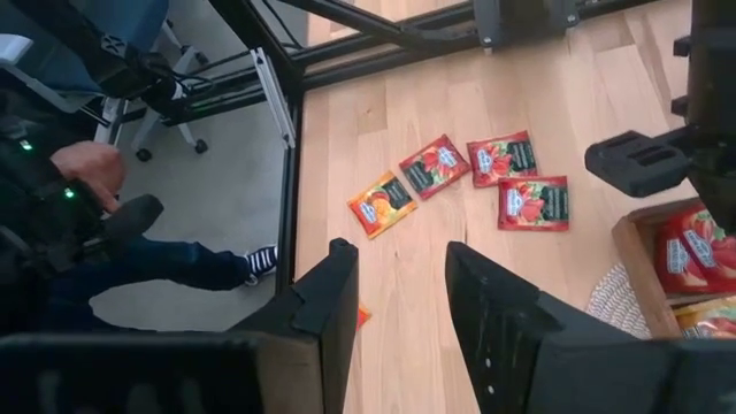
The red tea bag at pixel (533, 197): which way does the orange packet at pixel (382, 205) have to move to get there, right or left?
right
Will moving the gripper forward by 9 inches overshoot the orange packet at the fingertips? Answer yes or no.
No
